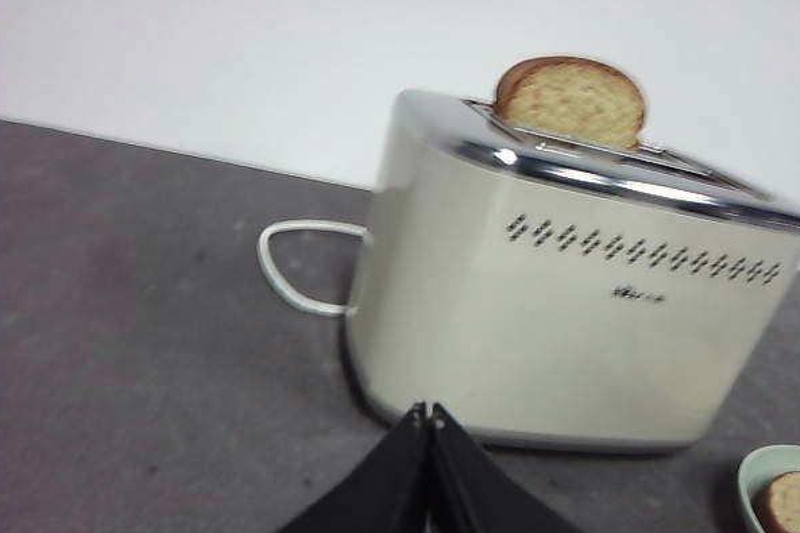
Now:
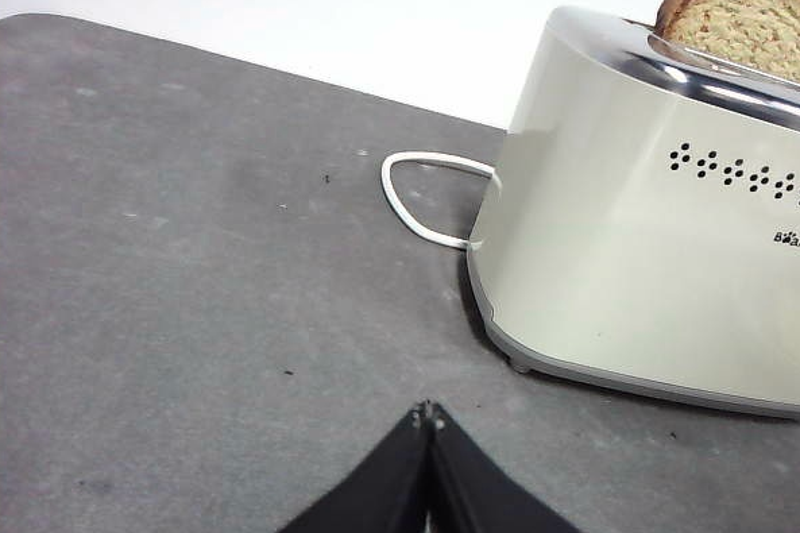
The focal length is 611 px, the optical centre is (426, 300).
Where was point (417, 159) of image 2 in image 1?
[297, 229]
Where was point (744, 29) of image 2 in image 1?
[569, 105]
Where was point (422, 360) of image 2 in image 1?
[300, 439]
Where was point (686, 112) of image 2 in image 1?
[517, 189]
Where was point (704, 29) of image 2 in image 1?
[534, 107]
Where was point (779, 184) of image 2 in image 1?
[609, 245]
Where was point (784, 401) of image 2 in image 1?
[647, 438]
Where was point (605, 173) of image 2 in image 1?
[454, 245]
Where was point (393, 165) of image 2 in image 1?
[271, 236]
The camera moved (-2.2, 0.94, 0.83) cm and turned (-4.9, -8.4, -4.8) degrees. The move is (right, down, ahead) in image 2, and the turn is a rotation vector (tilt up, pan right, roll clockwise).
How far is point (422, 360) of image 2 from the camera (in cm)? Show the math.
In image 1: (300, 439)
Lens distortion: small
Without the rotation = (300, 439) rotated by (4.9, 8.4, 4.8) degrees = (384, 376)
Shift in x = 384 - 422 = -38 px
Pixels from centre = 384 - 426 = -42 px
Depth = (focal length * move right - pixels from centre * move ahead) / shift = (611 * (-2.2) - (-42) * 0.83) / (-38) = (-1344.2 - (-34.86)) / (-38) = -1309.34 / (-38) = 34.5 cm
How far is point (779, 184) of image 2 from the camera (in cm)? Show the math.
In image 1: (609, 245)
Lens distortion: small
Without the rotation = (609, 245) rotated by (4.9, 8.4, 4.8) degrees = (721, 208)
Shift in x = 721 - 779 = -58 px
Pixels from centre = 721 - 426 = 295 px
Depth = (focal length * move right - pixels from centre * move ahead) / shift = (611 * (-2.2) - 295 * 0.83) / (-58) = (-1344.2 - 244.85) / (-58) = -1589.05 / (-58) = 27.4 cm
